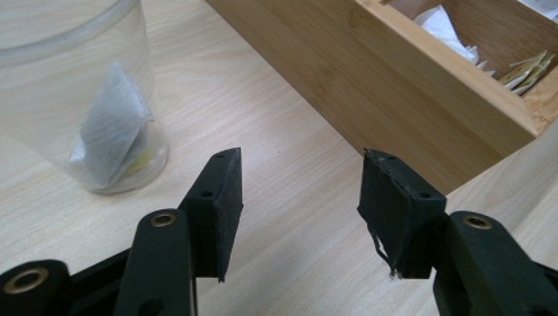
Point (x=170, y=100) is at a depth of 17.8 cm.
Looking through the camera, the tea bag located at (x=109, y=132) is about 10.4 cm away.
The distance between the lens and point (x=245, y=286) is 13.0 cm.
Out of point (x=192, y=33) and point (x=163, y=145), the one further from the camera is point (x=192, y=33).
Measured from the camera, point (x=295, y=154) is 16.9 cm away.
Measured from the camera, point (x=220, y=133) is 17.0 cm away.
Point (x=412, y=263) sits 7.6 cm from the camera.
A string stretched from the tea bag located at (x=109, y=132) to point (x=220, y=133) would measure 7.2 cm.
